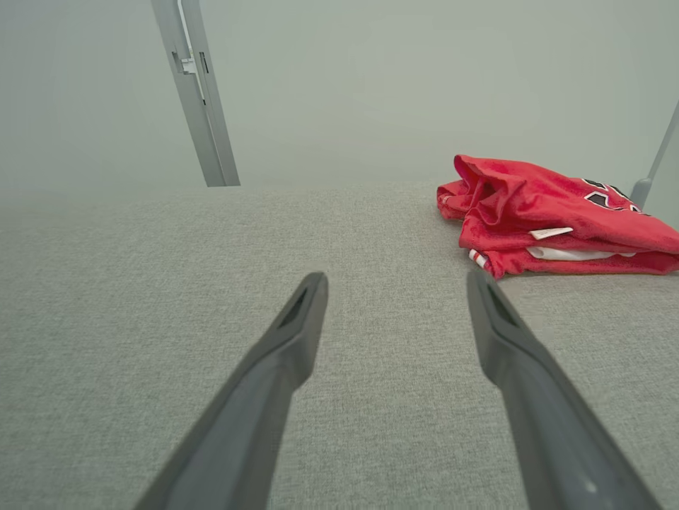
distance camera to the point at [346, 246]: 32.2 cm.
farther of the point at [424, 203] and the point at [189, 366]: The point at [424, 203].
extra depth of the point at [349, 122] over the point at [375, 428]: 52.6 cm.
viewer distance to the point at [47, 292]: 29.8 cm.
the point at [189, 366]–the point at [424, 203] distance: 27.9 cm.
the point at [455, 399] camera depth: 19.4 cm.
